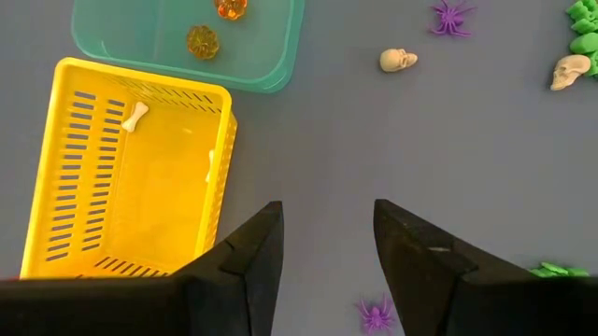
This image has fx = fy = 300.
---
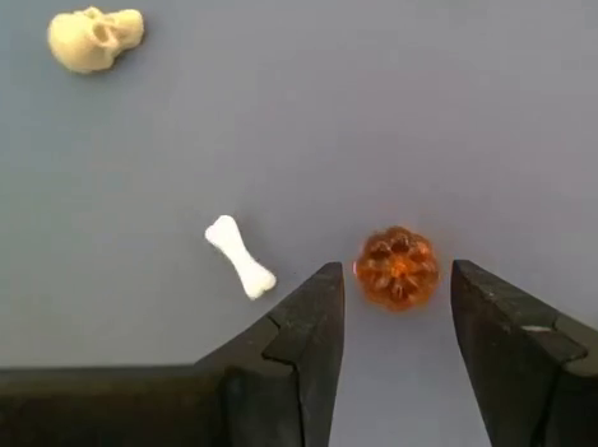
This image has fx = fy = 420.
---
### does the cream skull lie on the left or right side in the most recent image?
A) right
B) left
B

